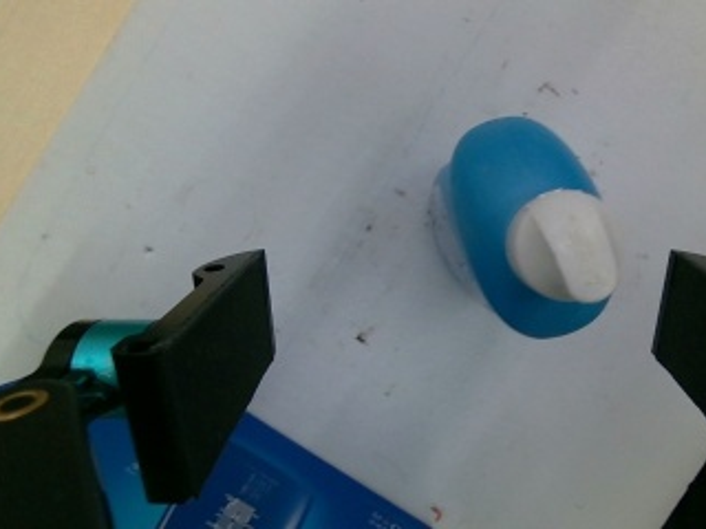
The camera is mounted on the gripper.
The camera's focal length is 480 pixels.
**Question:** teleop here, will the white cap fit between the pads at 2 in open?
**Answer:** Yes

**Question:** For the white cap and the blue bottle, which is farther from the camera?
**Answer:** blue bottle

